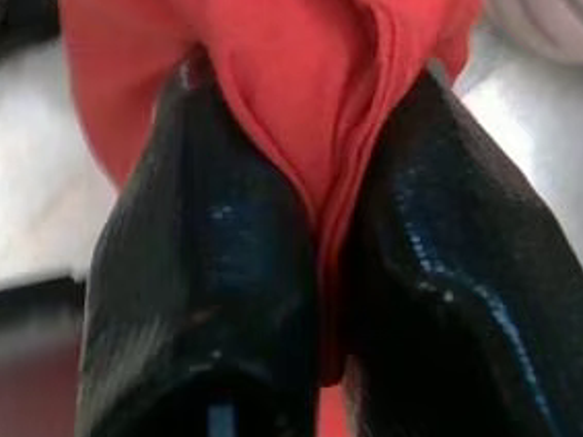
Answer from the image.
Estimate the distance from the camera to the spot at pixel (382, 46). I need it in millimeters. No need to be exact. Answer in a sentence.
The distance from the camera to the spot at pixel (382, 46) is 64 mm.
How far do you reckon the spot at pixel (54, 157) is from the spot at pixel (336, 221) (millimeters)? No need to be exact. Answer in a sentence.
In the real scene, the spot at pixel (54, 157) and the spot at pixel (336, 221) are separated by 648 mm, point to point.
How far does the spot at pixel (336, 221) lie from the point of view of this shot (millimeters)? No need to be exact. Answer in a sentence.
Relative to the camera, the spot at pixel (336, 221) sits at a depth of 62 mm.
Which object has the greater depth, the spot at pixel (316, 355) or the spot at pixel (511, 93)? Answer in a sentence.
Looking at the spot at pixel (316, 355) and the spot at pixel (511, 93), the one further back is the spot at pixel (511, 93).
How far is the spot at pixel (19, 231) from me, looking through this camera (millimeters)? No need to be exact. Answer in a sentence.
The spot at pixel (19, 231) lies at roughly 672 mm from the camera.
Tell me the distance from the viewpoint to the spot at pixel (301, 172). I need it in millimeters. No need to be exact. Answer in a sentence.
The depth at the spot at pixel (301, 172) is 62 mm.
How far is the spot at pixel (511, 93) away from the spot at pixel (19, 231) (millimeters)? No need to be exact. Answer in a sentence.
Measured point to point, the spot at pixel (511, 93) and the spot at pixel (19, 231) are 412 mm apart.
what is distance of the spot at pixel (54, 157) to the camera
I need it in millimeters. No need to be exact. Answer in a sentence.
The spot at pixel (54, 157) is at a depth of 677 mm.
